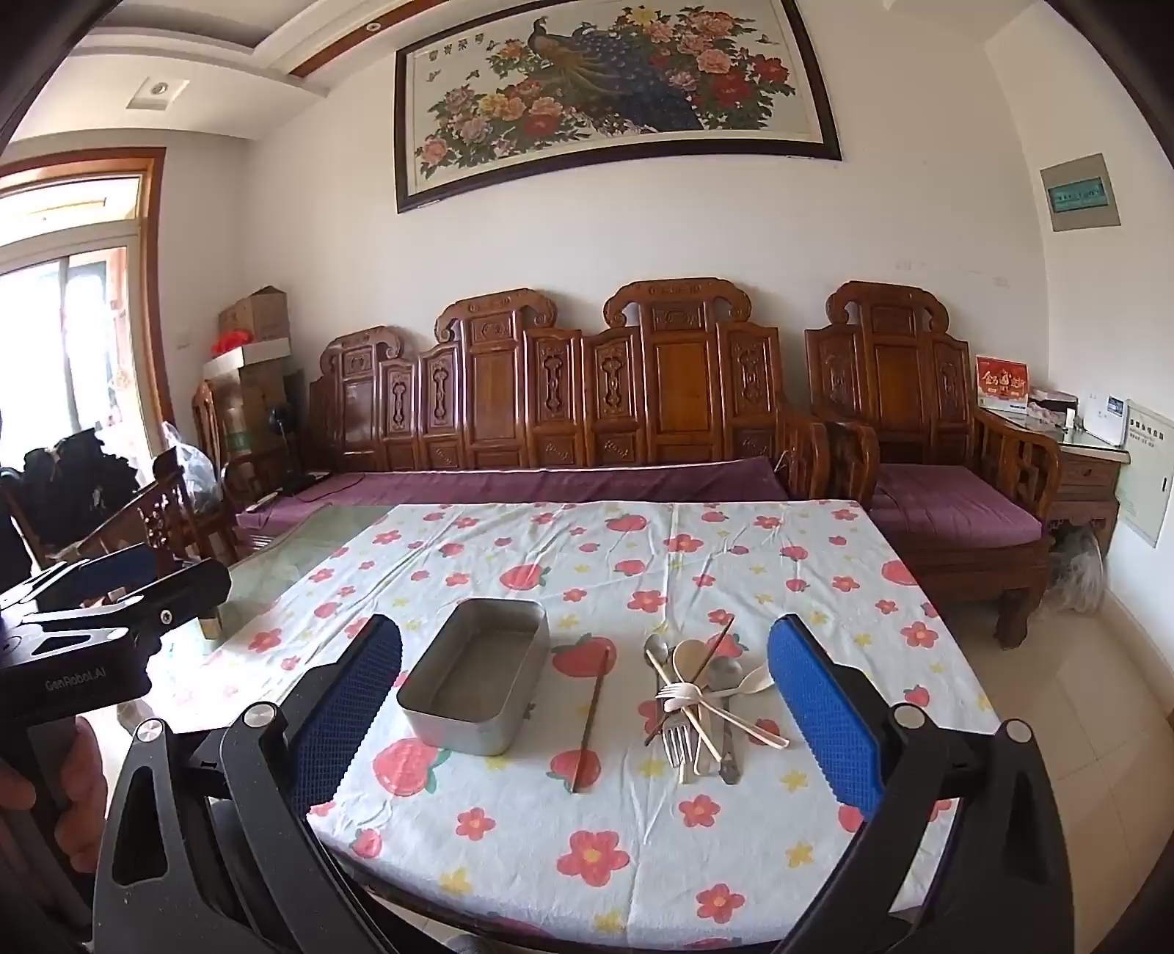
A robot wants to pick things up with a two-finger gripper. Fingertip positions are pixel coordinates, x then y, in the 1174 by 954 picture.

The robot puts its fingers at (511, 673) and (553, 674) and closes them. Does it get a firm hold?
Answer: Yes

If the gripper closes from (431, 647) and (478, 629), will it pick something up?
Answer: No

